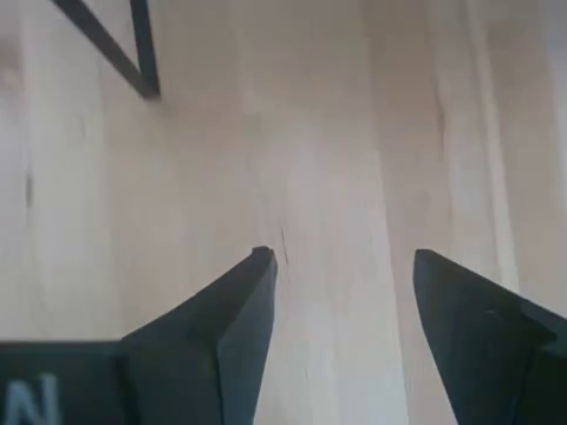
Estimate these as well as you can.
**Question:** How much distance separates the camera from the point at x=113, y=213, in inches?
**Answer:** about 10.4 in

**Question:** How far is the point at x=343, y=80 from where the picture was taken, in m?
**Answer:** about 0.272 m

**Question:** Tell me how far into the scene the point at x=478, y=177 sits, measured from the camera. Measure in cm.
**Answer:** about 27.1 cm

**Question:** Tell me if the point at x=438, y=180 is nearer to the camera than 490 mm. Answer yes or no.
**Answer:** yes

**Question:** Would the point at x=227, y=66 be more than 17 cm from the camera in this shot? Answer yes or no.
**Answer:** yes

